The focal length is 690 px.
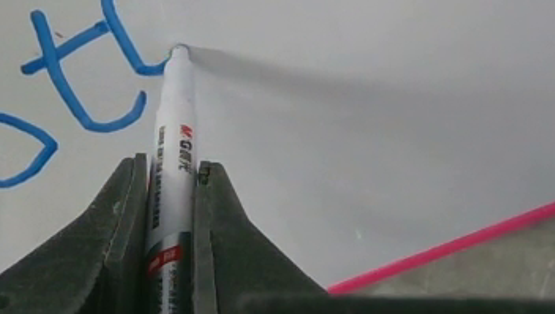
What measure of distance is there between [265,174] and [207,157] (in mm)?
21

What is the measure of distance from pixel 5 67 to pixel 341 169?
11.0 centimetres

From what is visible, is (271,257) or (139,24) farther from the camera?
(139,24)

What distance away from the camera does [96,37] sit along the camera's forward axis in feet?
0.580

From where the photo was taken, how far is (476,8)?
19.4 cm

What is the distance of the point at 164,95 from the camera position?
0.162 meters

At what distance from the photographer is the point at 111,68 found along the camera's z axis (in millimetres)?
184

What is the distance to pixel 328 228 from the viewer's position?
0.246m

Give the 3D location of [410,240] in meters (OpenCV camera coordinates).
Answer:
(0.047, 0.030, 0.259)

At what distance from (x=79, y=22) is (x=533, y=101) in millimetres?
142

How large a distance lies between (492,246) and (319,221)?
0.082 m

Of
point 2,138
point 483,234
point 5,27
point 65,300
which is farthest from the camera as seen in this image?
point 483,234

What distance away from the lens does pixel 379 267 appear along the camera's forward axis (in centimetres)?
26.6

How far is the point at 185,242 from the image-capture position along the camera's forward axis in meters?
0.097

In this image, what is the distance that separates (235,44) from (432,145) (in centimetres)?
7.8

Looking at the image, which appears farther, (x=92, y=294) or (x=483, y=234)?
(x=483, y=234)

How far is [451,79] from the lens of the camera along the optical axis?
21.0 cm

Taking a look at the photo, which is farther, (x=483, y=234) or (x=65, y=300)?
(x=483, y=234)

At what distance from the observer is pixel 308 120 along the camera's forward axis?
21.1 centimetres

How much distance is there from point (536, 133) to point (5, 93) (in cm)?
16.7

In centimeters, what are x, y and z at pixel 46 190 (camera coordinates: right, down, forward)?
(-7.3, 1.0, 21.1)

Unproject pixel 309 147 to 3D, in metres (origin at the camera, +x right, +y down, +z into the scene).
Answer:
(0.009, -0.003, 0.218)

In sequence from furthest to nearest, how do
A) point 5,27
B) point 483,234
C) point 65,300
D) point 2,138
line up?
1. point 483,234
2. point 2,138
3. point 5,27
4. point 65,300
